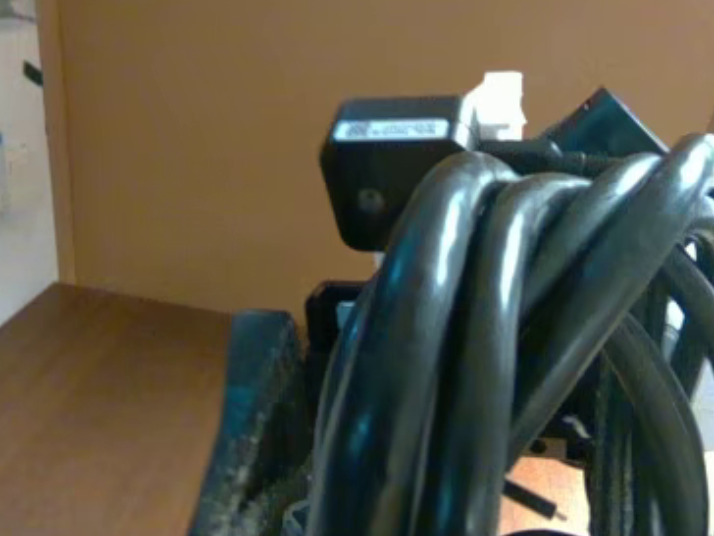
Measured from the camera, the closer of the spot at pixel column 10, row 399 and the spot at pixel column 314, row 167 is the spot at pixel column 10, row 399.
The nearer to the camera, of the spot at pixel column 26, row 287 and the spot at pixel column 679, row 130, is the spot at pixel column 679, row 130.
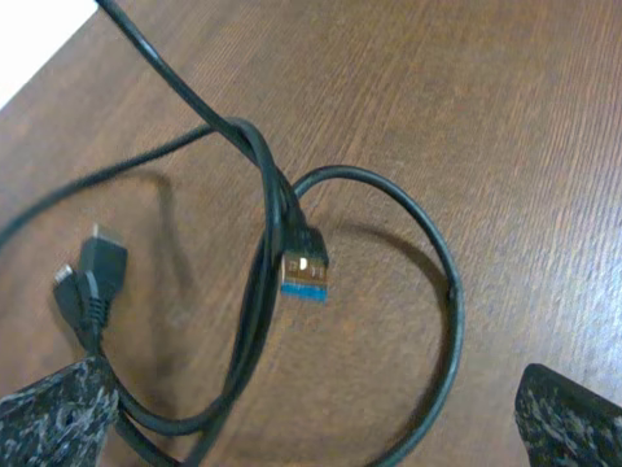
Measured from the camera, the closer of the spot at pixel column 563, row 161 and the spot at pixel column 40, row 210 is the spot at pixel column 563, row 161.
The nearer to the camera, of the spot at pixel column 204, row 321 and the spot at pixel column 456, row 109, is the spot at pixel column 204, row 321.
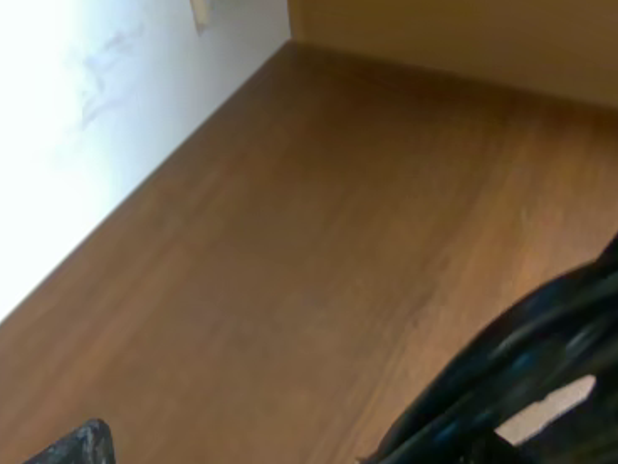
Measured from the camera, the closer of the spot at pixel column 464, row 316 and the spot at pixel column 583, row 116 is the spot at pixel column 464, row 316.
The nearer to the camera, of the spot at pixel column 47, row 397 and the spot at pixel column 504, row 404, is the spot at pixel column 504, row 404.
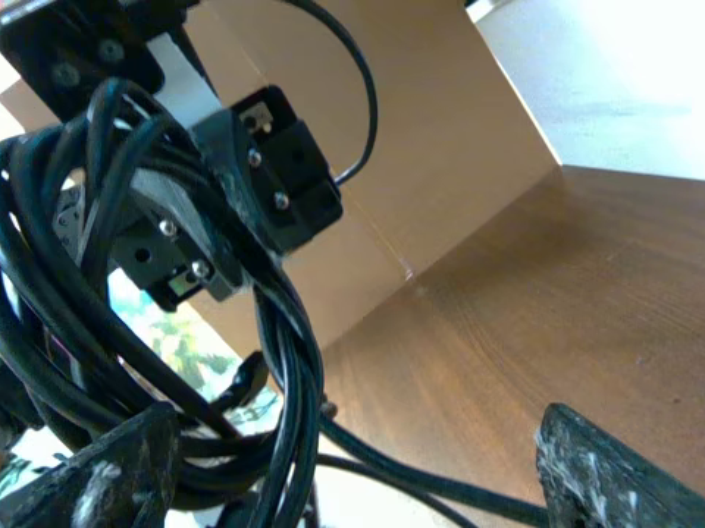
Measured from the camera, the closer of the spot at pixel column 660, row 35 and the spot at pixel column 33, row 35 is the spot at pixel column 33, row 35.
The nearer to the camera, of the spot at pixel column 367, row 367 and the spot at pixel column 190, row 255, is the spot at pixel column 190, row 255.
